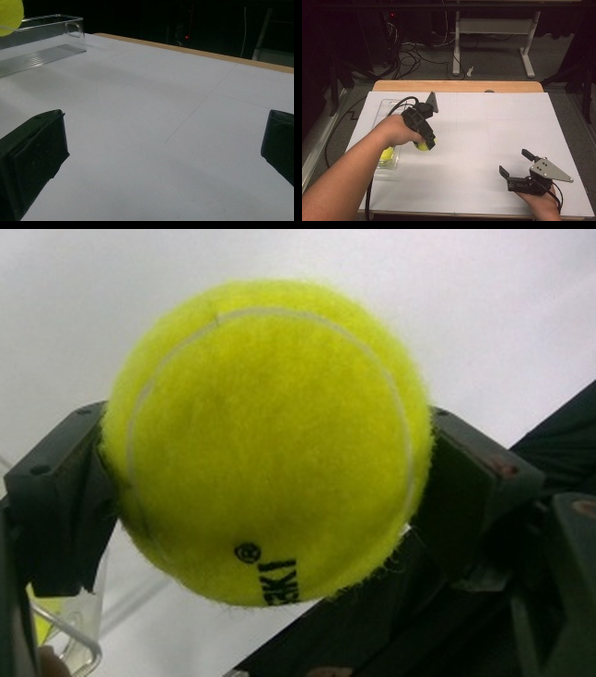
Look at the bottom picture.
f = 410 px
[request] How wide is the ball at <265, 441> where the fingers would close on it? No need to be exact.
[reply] It's about 3 in across.
